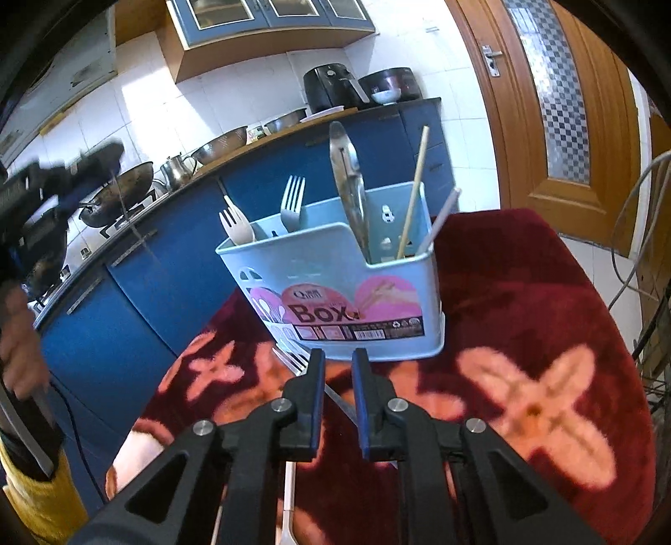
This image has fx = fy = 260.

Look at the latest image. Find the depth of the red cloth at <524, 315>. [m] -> 0.209
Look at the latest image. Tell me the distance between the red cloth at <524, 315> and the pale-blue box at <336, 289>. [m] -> 0.193
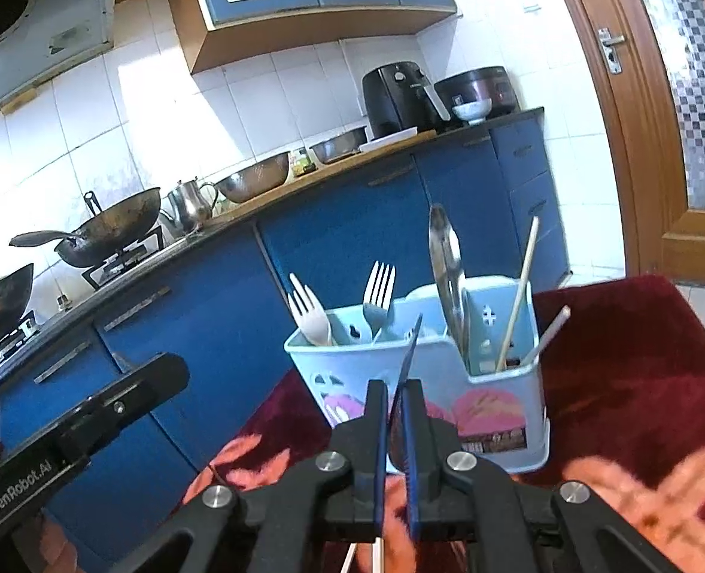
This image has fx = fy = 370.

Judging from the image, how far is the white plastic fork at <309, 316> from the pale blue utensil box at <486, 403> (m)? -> 0.167
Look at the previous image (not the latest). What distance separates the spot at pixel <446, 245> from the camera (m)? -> 0.354
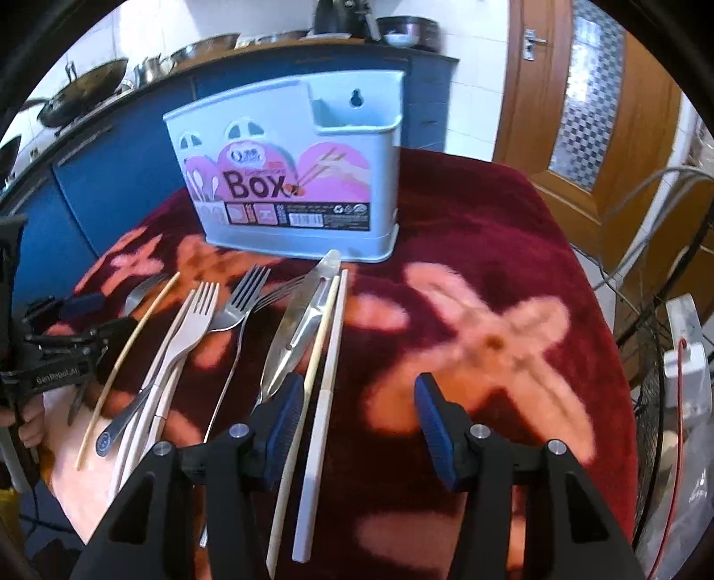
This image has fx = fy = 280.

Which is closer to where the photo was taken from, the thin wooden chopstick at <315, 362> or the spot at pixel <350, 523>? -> spot at pixel <350, 523>
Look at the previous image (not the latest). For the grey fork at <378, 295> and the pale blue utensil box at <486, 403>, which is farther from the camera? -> grey fork
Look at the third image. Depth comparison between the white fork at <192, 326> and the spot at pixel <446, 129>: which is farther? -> spot at pixel <446, 129>
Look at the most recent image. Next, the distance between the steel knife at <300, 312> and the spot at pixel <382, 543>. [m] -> 0.137
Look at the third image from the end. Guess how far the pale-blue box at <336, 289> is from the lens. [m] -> 0.197
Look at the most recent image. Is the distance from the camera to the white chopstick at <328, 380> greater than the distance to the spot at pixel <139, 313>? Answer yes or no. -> no
